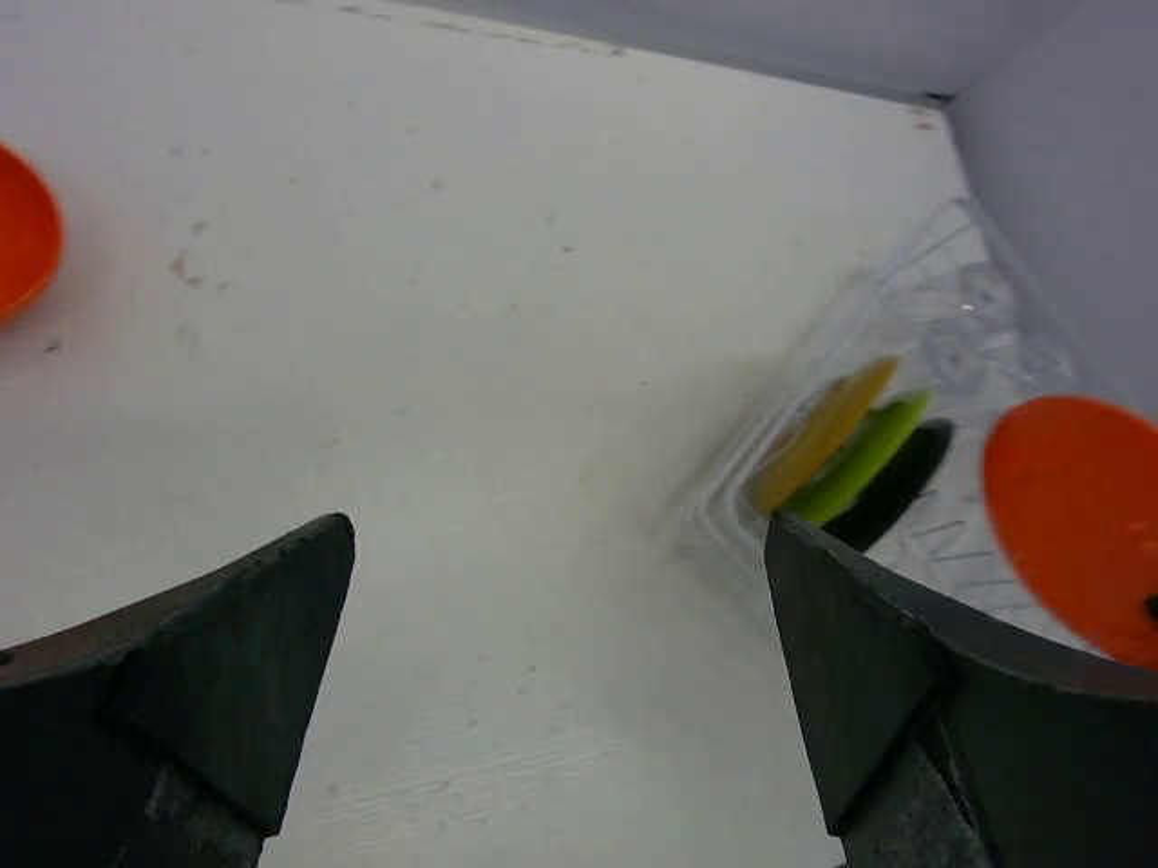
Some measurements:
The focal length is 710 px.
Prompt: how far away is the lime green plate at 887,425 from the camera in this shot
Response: ~45.5 centimetres

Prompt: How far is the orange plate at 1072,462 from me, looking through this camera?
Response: ~33.7 centimetres

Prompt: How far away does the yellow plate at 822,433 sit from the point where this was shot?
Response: ~46.3 centimetres

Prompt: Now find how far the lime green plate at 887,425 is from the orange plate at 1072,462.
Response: ~12.6 centimetres

